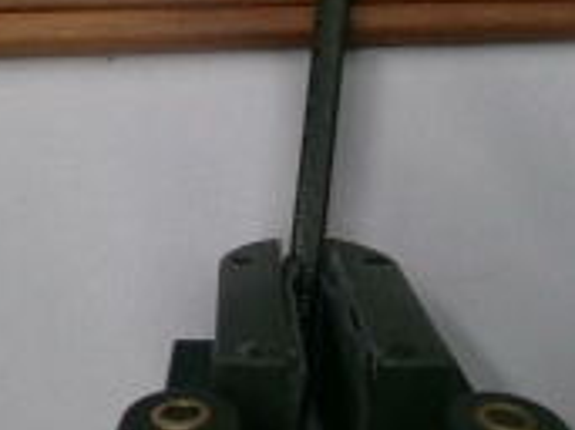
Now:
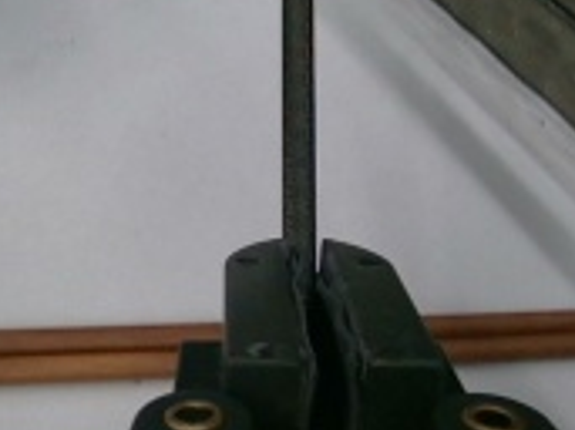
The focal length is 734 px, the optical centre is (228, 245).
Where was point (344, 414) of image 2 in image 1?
on the gripper
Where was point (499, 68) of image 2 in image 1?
out of view
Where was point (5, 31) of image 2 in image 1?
out of view
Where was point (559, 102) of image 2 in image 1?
out of view
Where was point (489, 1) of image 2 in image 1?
out of view
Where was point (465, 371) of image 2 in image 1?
[569, 49]
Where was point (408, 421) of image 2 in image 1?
on the gripper
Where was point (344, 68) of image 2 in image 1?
out of view
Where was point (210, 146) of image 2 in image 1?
out of view
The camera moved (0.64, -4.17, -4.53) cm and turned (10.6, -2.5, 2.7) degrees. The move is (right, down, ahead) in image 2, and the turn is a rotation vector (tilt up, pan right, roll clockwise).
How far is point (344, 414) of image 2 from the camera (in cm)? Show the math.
Same point in image 1: it moves with the camera, so can't triangulate
Estimated depth ~ 7.7 cm
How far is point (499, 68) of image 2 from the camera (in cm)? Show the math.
Same point in image 1: out of view, so can't triangulate
Estimated depth ~ 20.4 cm
